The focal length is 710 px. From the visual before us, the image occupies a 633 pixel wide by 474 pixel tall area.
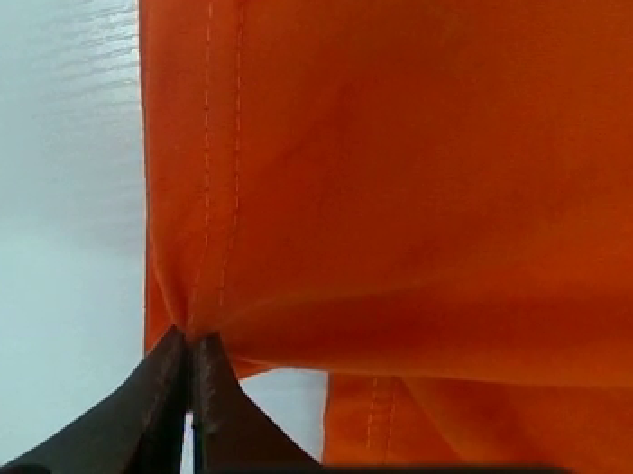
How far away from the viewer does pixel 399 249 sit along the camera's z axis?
0.156m

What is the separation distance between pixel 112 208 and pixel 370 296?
0.068 meters

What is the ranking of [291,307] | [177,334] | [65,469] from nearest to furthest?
1. [65,469]
2. [177,334]
3. [291,307]

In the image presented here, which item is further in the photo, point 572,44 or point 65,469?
point 572,44

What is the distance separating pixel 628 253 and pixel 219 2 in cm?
10.0

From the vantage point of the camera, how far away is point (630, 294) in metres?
0.163

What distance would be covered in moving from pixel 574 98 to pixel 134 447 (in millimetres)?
110

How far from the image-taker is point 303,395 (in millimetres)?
192

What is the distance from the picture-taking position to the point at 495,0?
0.460 ft

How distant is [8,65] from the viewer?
0.161 metres

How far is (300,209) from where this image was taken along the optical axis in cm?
15.2

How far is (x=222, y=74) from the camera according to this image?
14.2 cm

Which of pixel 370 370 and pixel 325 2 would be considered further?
pixel 370 370

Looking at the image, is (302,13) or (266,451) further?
(302,13)

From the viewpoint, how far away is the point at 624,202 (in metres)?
0.154

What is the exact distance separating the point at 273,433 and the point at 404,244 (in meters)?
0.075

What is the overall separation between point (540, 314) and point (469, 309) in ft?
0.050

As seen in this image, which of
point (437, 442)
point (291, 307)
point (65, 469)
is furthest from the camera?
point (437, 442)

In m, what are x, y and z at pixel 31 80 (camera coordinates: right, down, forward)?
(-0.068, -0.037, 0.162)

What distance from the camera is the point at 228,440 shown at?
8.4 cm

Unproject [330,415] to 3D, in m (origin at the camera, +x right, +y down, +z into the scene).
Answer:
(0.003, 0.047, 0.187)

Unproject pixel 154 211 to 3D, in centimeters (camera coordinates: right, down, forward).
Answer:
(-3.5, -0.5, 15.0)

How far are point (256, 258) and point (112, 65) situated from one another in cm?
5.6
